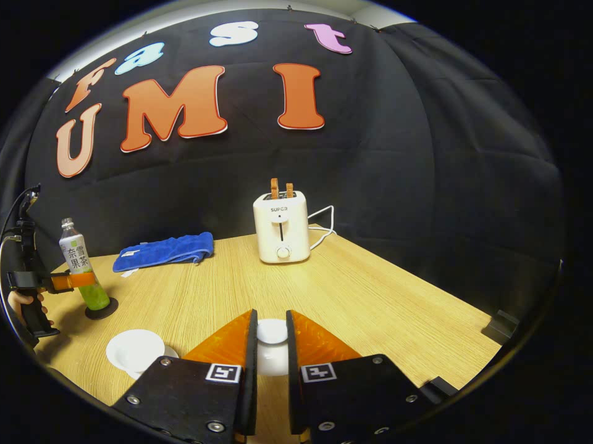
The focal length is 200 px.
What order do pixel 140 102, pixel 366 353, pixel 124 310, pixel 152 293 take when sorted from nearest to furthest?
pixel 366 353, pixel 124 310, pixel 152 293, pixel 140 102

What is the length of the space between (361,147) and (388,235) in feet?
1.259

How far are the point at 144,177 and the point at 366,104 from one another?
33.79 inches

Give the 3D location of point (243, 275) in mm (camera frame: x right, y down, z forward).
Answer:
(-116, 135, 413)

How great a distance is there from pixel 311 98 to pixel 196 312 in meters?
0.782

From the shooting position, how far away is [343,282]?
0.353 metres

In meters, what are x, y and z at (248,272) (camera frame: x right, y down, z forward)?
(-0.108, 0.131, 0.425)

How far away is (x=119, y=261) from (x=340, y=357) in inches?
26.31

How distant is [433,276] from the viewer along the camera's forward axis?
602mm

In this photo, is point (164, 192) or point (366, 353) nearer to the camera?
point (366, 353)

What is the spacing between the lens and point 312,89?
57.0cm

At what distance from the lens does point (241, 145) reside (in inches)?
22.87

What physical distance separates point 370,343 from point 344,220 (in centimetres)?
61.8

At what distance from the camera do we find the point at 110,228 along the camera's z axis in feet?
1.610

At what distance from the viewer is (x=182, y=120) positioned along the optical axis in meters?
0.479

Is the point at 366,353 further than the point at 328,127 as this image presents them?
No

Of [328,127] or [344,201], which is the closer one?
[328,127]

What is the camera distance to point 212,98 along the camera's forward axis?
0.484 meters

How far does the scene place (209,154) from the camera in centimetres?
55.5

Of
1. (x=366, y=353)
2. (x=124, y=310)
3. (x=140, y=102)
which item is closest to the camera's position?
(x=366, y=353)

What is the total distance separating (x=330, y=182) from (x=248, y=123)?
0.377 m

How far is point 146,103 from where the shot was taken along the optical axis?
403 millimetres

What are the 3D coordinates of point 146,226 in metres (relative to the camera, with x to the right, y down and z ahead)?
(-0.522, 0.012, 0.553)
